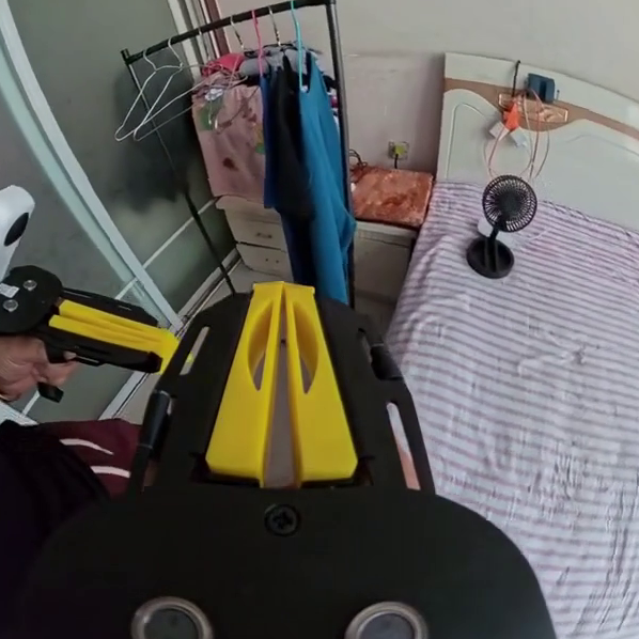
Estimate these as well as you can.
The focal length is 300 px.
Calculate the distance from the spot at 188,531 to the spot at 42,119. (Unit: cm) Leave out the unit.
132.7

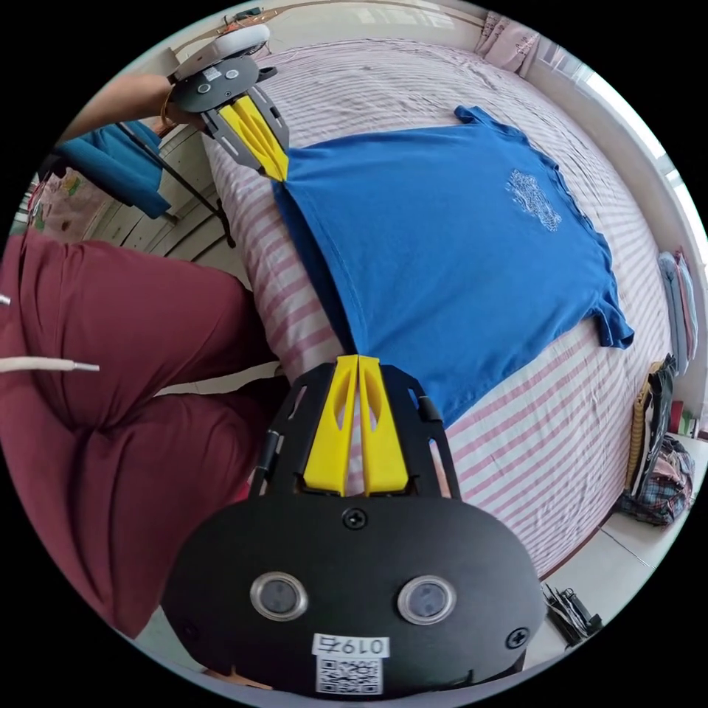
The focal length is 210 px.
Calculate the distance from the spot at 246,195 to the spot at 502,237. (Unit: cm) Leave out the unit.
47.5

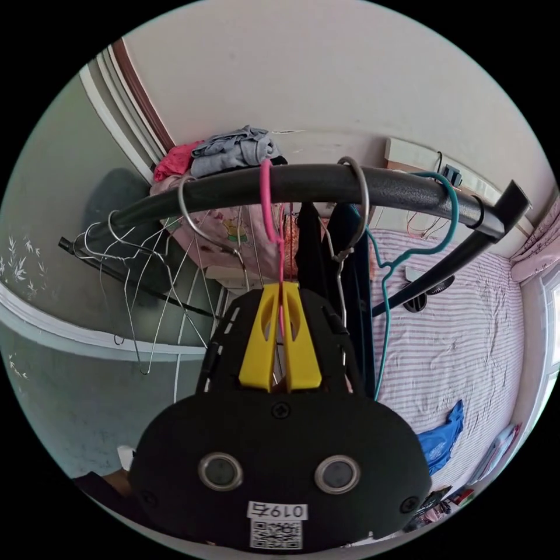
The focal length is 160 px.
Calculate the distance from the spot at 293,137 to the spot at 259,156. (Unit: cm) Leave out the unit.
34.8

